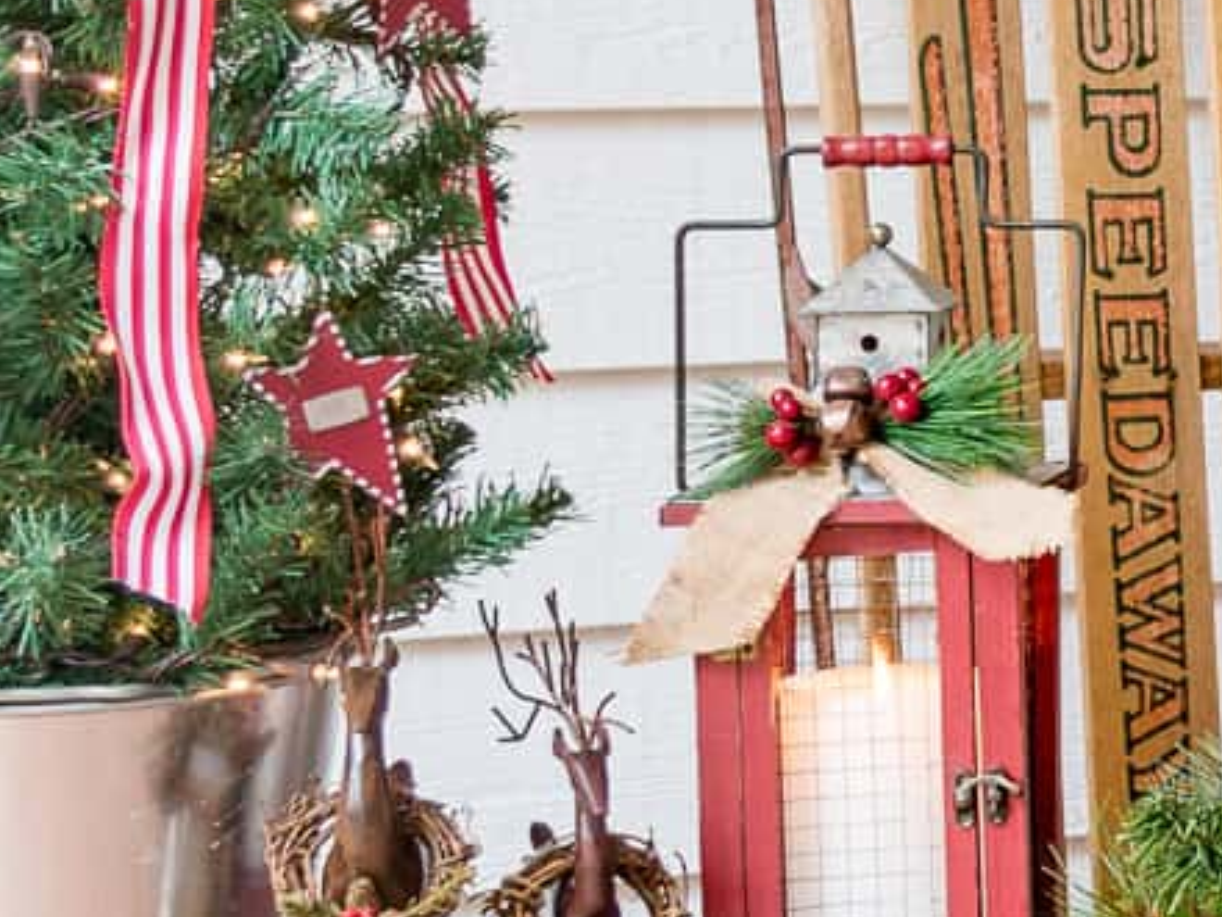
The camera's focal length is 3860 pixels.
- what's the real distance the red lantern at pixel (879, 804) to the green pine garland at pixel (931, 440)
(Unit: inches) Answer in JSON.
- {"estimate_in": 7.2}
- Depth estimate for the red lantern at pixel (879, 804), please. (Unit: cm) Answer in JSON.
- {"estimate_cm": 193.6}
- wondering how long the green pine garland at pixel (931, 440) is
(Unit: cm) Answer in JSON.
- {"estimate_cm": 17.0}
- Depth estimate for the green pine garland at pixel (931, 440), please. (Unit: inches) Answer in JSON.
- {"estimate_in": 76.3}
